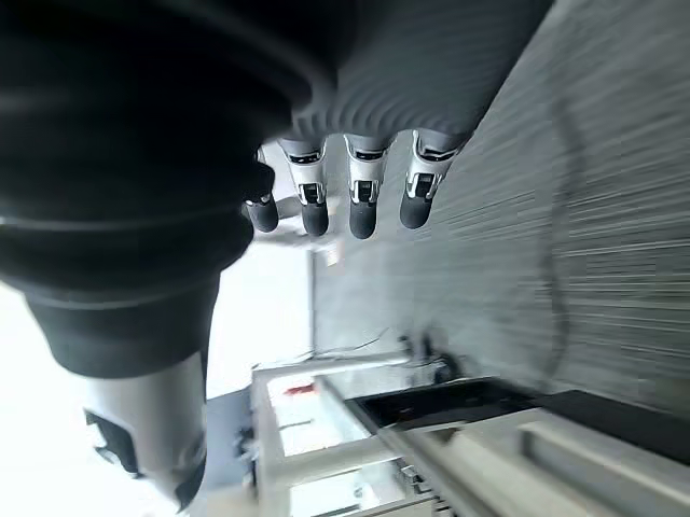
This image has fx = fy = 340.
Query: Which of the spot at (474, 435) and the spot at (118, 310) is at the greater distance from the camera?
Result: spot at (474, 435)
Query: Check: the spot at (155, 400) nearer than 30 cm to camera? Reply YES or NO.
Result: YES
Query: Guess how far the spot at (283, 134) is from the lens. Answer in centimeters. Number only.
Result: 6.2
